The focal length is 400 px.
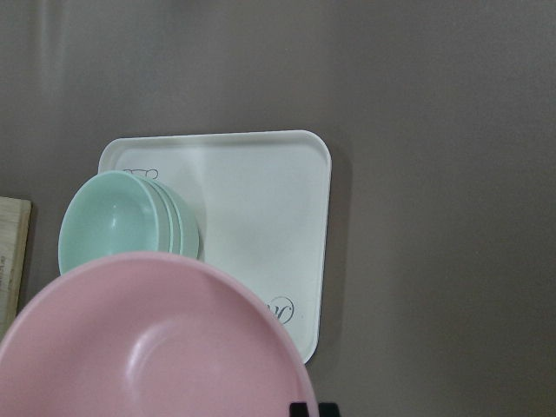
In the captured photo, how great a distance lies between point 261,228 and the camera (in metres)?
0.40

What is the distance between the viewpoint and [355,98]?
0.37 meters

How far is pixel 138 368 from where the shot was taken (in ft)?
0.66

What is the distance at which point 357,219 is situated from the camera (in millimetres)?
356

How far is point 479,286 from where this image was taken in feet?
1.01

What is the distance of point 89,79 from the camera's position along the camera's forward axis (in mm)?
547

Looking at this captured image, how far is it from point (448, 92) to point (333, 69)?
108 millimetres

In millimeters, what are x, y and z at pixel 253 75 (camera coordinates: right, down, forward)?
(-27, -139, 423)

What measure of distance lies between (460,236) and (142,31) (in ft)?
1.46

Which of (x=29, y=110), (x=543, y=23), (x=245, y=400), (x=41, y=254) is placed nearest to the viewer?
(x=245, y=400)

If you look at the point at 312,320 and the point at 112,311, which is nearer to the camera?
the point at 112,311

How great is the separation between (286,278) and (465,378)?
0.17 meters

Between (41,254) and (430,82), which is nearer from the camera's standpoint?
(430,82)

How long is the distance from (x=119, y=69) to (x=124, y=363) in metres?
0.43

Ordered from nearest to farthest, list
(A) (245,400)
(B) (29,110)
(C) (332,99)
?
(A) (245,400) < (C) (332,99) < (B) (29,110)

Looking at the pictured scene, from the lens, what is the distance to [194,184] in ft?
1.46

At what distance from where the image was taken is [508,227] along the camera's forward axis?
0.989ft

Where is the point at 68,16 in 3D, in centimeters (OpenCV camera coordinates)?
(-30.8, -27.8, 58.4)

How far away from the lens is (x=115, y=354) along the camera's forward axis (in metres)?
0.20

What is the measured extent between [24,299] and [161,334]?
481mm

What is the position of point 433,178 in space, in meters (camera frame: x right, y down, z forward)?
(0.127, -0.024, 0.330)

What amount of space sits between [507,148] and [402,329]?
165mm

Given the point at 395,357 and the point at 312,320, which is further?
the point at 312,320
